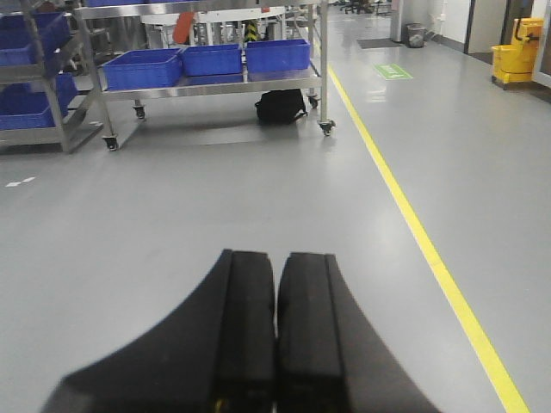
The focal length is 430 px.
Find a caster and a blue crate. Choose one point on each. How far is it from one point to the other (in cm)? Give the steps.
Caster: at (112, 142), depth ≈ 270.6 cm
Blue crate: at (274, 55), depth ≈ 291.3 cm
Gap in the image plane ≈ 119.8 cm
Depth gap = 291.3 - 270.6 = 20.7 cm
Distance = √(gap in the image plane² + depth gap²) = √(119.8² + 20.7²) = 121.6 cm
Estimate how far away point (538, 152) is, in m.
2.396
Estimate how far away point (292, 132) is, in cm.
287.2
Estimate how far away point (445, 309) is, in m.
1.355
